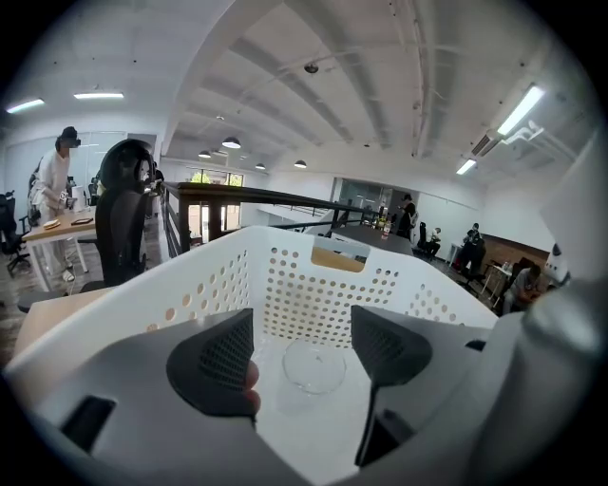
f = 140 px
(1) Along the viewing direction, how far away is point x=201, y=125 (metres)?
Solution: 3.825 m.
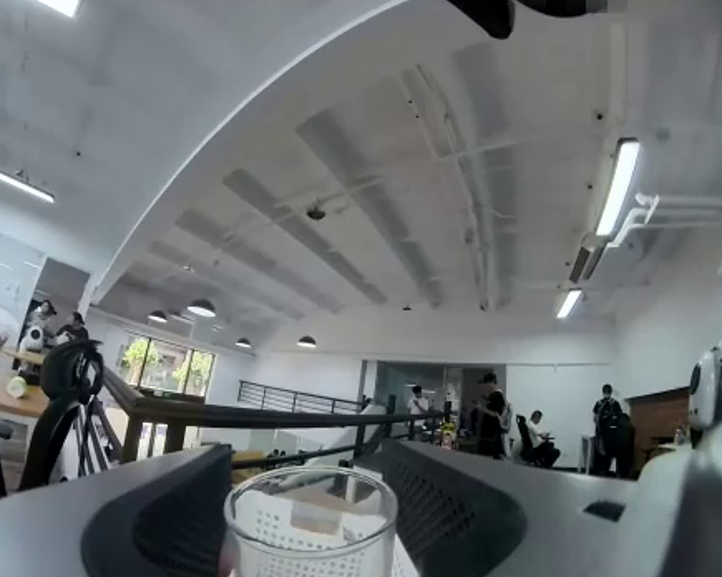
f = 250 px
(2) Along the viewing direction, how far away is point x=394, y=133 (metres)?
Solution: 2.543 m.
